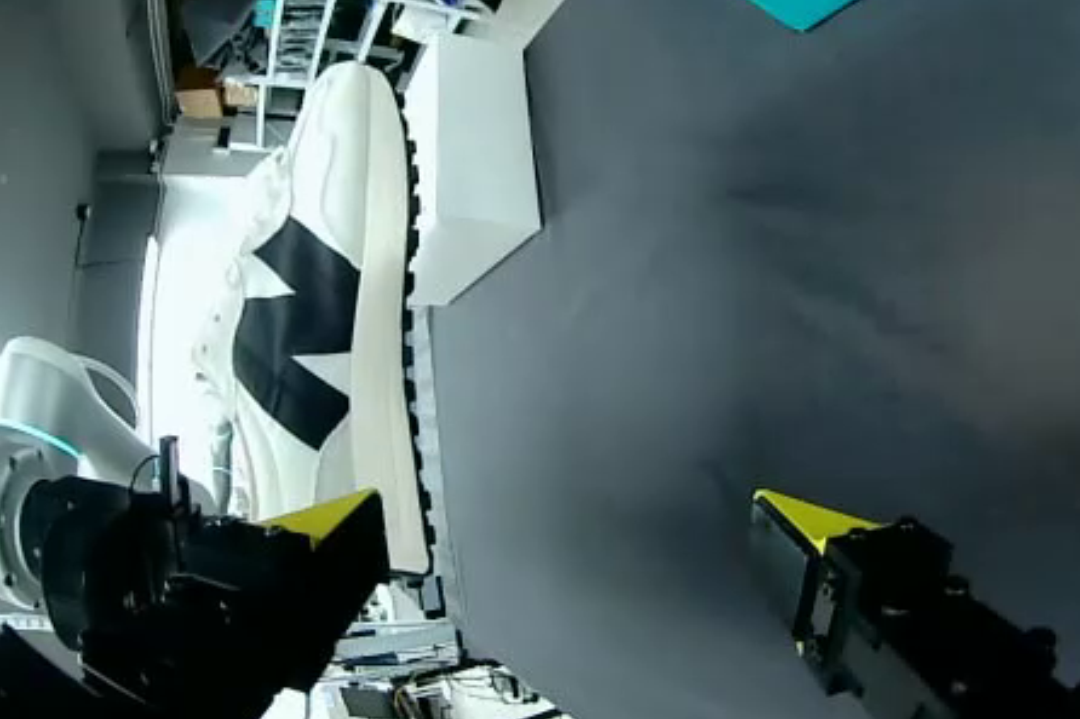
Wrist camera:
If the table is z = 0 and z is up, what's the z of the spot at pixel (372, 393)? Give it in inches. 10.7
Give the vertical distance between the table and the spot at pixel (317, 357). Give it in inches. 11.6
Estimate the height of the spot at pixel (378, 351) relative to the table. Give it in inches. 10.5
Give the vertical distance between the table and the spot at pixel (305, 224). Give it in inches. 11.9
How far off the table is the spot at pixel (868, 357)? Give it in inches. 0.0
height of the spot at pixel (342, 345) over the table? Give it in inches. 11.2
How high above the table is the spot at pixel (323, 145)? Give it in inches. 11.7
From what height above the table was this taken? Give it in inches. 12.3
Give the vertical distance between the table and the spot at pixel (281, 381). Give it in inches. 12.3
